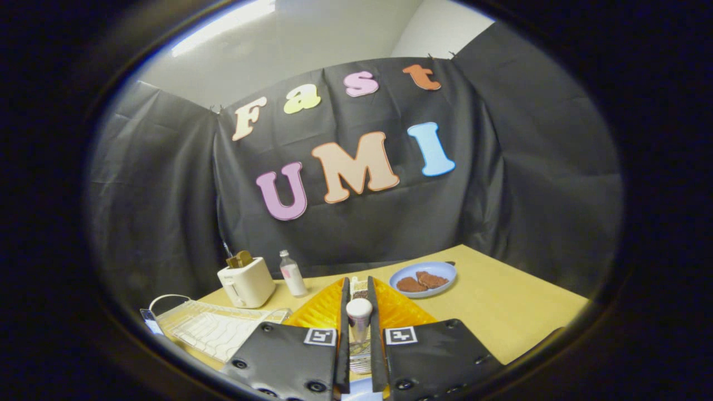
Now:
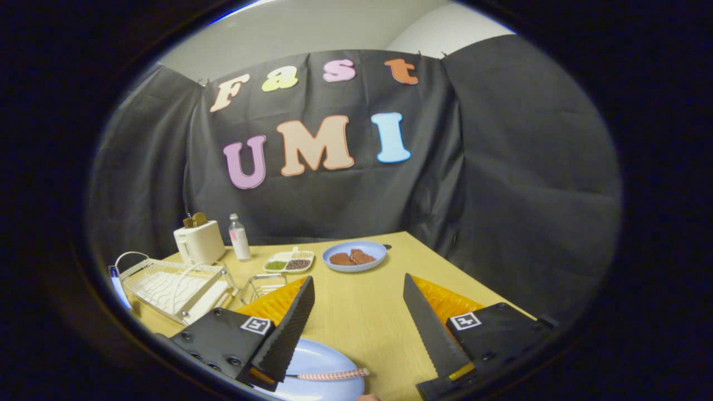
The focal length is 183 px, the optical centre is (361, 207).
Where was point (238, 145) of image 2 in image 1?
[272, 174]
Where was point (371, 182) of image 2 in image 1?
[420, 199]
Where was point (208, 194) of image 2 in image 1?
[246, 228]
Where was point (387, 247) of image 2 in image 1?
[452, 264]
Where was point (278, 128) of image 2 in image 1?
[314, 152]
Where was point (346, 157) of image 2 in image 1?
[391, 176]
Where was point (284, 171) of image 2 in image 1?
[328, 198]
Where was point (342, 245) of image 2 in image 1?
[405, 270]
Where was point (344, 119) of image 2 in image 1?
[381, 135]
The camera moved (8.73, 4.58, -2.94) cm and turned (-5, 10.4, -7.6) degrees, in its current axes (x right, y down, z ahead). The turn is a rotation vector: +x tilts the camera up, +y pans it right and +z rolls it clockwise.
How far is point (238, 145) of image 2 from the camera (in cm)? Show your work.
Match in image 1: (272, 174)
Lens distortion: too large to triangulate
Depth by eye ≈ 80.3 cm
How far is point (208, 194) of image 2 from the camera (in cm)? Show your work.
Match in image 1: (246, 228)
Lens distortion: too large to triangulate
Depth by eye ≈ 79.2 cm
